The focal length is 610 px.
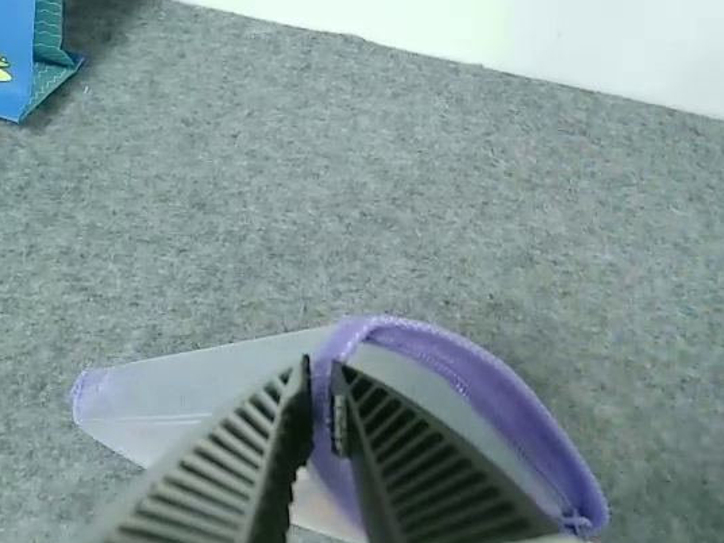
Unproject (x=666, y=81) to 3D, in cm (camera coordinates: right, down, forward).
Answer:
(18.2, -11.4, 37.3)

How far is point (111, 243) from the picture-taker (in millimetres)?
296

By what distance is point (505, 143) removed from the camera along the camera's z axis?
0.350 metres

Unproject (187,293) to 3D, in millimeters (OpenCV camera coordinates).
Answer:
(-84, 11, 295)

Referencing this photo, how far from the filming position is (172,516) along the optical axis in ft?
0.281

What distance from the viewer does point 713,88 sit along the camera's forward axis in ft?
1.231

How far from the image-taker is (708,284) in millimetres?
351

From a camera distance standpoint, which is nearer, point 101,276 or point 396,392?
point 396,392

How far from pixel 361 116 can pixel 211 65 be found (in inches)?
3.38

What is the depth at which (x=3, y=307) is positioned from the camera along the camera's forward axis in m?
0.277

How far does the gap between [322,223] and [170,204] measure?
7.7 cm

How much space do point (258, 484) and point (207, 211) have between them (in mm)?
234

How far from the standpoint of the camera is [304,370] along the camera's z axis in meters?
0.129

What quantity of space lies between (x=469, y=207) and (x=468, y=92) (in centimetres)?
7.1

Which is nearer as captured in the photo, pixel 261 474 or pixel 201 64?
pixel 261 474

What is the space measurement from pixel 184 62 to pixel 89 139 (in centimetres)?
6.6

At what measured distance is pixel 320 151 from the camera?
0.330m

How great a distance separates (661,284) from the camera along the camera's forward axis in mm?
345

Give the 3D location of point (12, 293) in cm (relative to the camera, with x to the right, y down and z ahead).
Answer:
(-16.0, 1.0, 28.0)

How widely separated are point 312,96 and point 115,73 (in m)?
0.104

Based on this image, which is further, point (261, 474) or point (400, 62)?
point (400, 62)
